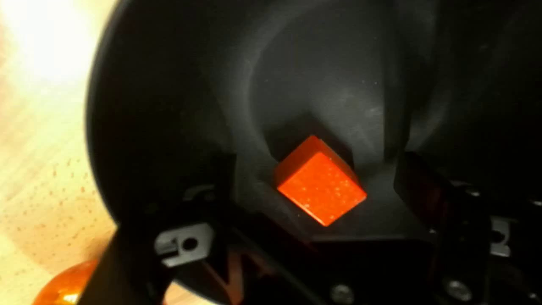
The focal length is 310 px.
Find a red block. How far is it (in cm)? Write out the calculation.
Pixel: (316, 180)
Opposite edges: (290, 154), (347, 211)
Apparent span = √((347 − 290)² + (211 − 154)²) = 81 px
Actual span ≈ 3.9 cm
Depth = focal length × actual span ÷ apparent span = 310 × 3.9 ÷ 81 = 14.9 cm
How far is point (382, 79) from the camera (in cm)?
14.3
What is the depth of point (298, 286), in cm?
7.2
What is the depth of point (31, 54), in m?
0.130
